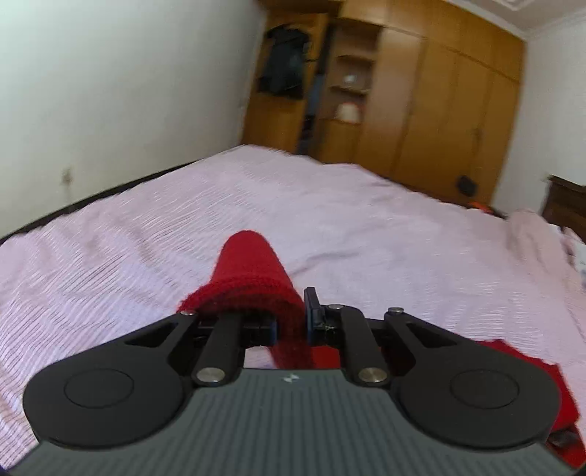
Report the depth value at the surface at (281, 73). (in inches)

107.8 in

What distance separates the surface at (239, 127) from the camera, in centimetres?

336.9 cm

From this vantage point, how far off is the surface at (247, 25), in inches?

100.0 in

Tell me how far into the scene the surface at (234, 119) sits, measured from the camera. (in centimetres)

317.0 cm

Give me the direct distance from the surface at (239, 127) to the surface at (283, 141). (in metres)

0.672 m

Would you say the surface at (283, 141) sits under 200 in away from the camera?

Yep

